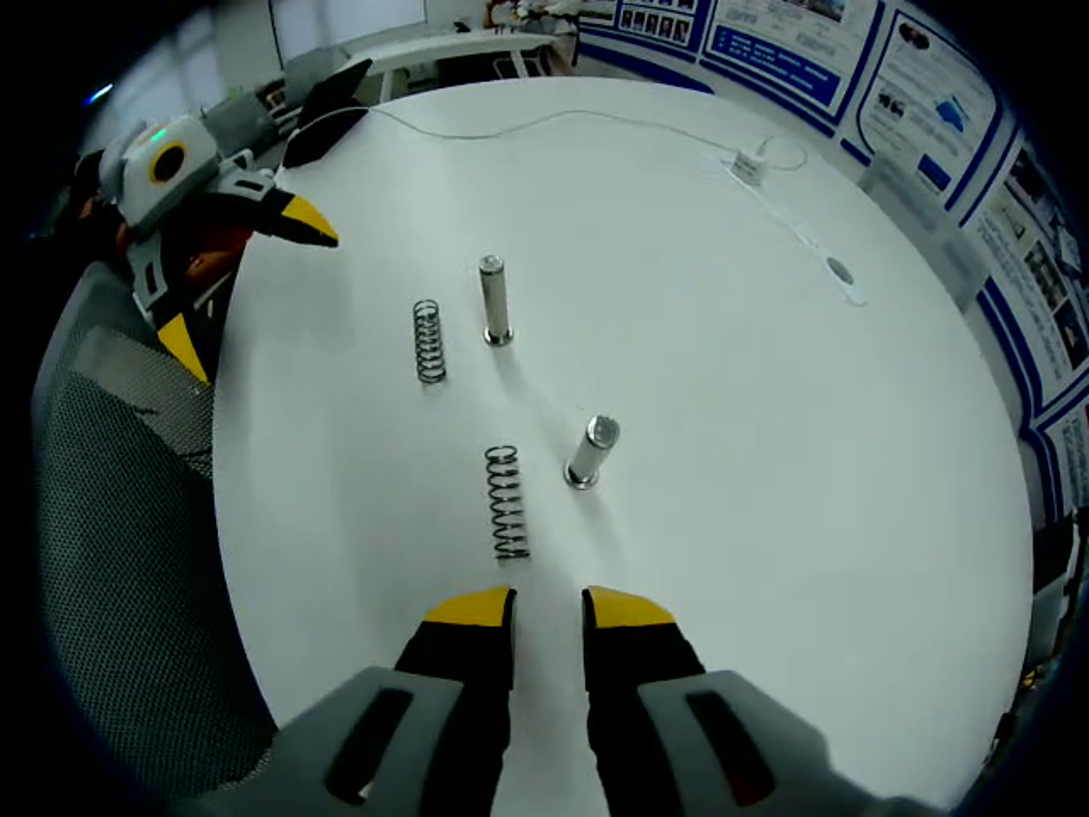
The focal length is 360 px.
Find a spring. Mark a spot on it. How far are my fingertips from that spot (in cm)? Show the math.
Where the fingertips would meet: pixel (561, 585), depth ≈ 12.5 cm
Spring: pixel (504, 485), depth ≈ 17.1 cm
Ahead = object depth − fingertip depth = 17.1 − 12.5 = 4.6 cm
Right of the fingertips ≈ -2.7 cm
Down from the fingertips ≈ -3.0 cm
Straight-line distance = √(ahead² + right² + down²) = √(4.6² + (-2.7)² + (-3.0)²) = 6.1 cm
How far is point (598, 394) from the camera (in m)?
0.20
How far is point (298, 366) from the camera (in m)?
0.19
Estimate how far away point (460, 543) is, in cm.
16.0
